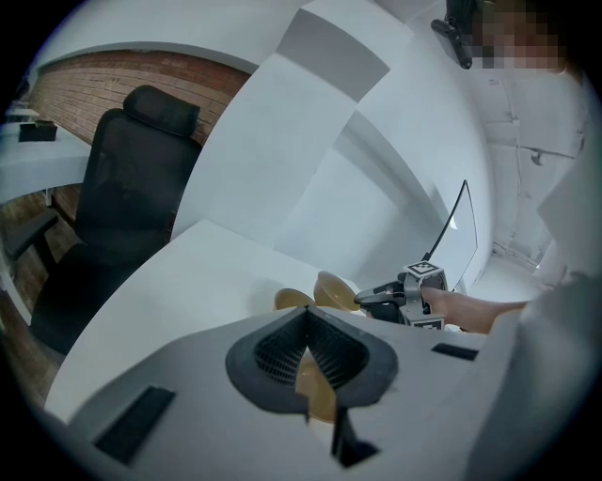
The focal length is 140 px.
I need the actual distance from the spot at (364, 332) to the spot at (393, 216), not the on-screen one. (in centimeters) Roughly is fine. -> 105 centimeters
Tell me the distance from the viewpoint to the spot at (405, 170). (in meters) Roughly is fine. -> 0.68 meters
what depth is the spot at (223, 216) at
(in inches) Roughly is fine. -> 19 inches
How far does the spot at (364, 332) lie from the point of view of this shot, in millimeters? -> 64 millimeters
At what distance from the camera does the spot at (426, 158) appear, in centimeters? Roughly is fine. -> 63 centimeters
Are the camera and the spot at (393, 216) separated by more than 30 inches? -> Yes
